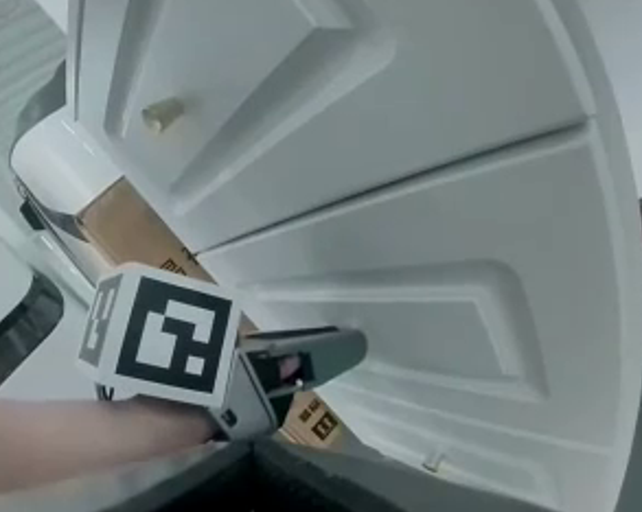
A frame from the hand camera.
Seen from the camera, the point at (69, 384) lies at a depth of 540 mm.
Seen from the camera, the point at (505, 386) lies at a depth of 211 mm.
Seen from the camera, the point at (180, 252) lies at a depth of 474 mm.
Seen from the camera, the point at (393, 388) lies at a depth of 314 mm.
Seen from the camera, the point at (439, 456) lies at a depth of 357 mm.
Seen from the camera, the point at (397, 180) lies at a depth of 158 mm.
